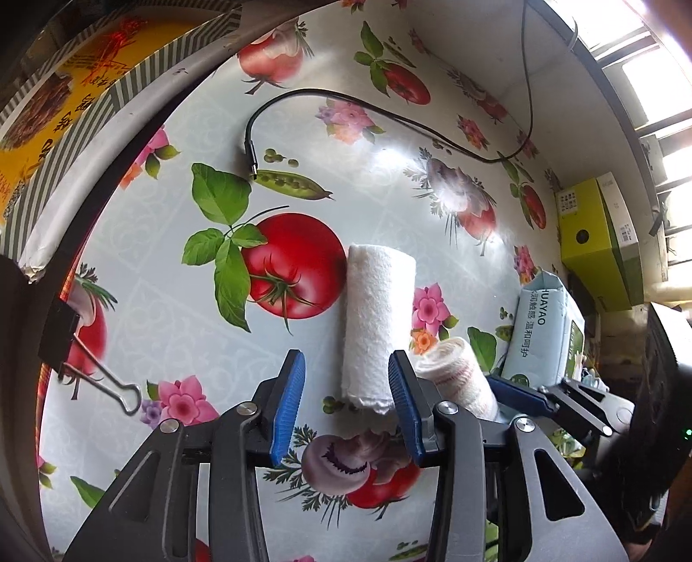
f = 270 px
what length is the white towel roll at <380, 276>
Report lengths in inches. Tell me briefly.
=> Roughly 4 in.
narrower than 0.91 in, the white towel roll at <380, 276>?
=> No.
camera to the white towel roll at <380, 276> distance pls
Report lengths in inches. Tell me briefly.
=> The camera is 6 in from the white towel roll at <380, 276>.
